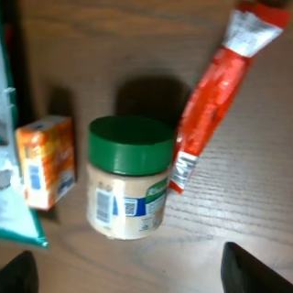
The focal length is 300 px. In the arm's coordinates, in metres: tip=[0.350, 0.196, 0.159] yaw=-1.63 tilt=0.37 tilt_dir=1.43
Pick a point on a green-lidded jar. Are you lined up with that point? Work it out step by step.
Green-lidded jar: pixel (127, 177)
Spot straight below the gripper: (196, 136)
Gap right in the image ≈ -0.039 m
Gap up in the image ≈ -0.020 m
Image right, in the arm's axes = (cos(yaw), sin(yaw)) = (cos(-1.63), sin(-1.63)) = (-0.059, -0.998)
Image up, in the arm's axes = (-sin(yaw), cos(yaw)) = (0.998, -0.059)
Move = gap right · image right + gap up · image up = -0.039 · (-0.059, -0.998) + (-0.020) · (0.998, -0.059) = (-0.018, 0.040) m
Goal = tip + move = (0.350, 0.196) + (-0.018, 0.040) = (0.332, 0.236) m
Distance to move = √((-0.018)² + 0.040²) = 0.044 m
Lined up (within 0.02 m)? 0.044 ≥ 0.02, so no
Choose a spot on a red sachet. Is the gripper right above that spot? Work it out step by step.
Red sachet: pixel (217, 92)
Spot straight below the gripper: (196, 136)
Gap right in the image ≈ 0.011 m
Gap up in the image ≈ 0.035 m
Image right, in the arm's axes = (cos(yaw), sin(yaw)) = (cos(-1.63), sin(-1.63)) = (-0.059, -0.998)
Image up, in the arm's axes = (-sin(yaw), cos(yaw)) = (0.998, -0.059)
Move = gap right · image right + gap up · image up = 0.011 · (-0.059, -0.998) + 0.035 · (0.998, -0.059) = (0.034, -0.013) m
Goal = tip + move = (0.350, 0.196) + (0.034, -0.013) = (0.384, 0.183) m
Distance to move = √(0.034² + (-0.013)²) = 0.036 m
Lined up (within 0.02 m)? 0.036 ≥ 0.02, so no
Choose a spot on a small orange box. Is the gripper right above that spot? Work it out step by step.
Small orange box: pixel (45, 159)
Spot straight below the gripper: (196, 136)
Gap right in the image ≈ -0.119 m
Gap up in the image ≈ -0.025 m
Image right, in the arm's axes = (cos(yaw), sin(yaw)) = (cos(-1.63), sin(-1.63)) = (-0.059, -0.998)
Image up, in the arm's axes = (-sin(yaw), cos(yaw)) = (0.998, -0.059)
Move = gap right · image right + gap up · image up = -0.119 · (-0.059, -0.998) + (-0.025) · (0.998, -0.059) = (-0.018, 0.120) m
Goal = tip + move = (0.350, 0.196) + (-0.018, 0.120) = (0.332, 0.316) m
Distance to move = √((-0.018)² + 0.120²) = 0.121 m
Lined up (within 0.02 m)? 0.121 ≥ 0.02, so no
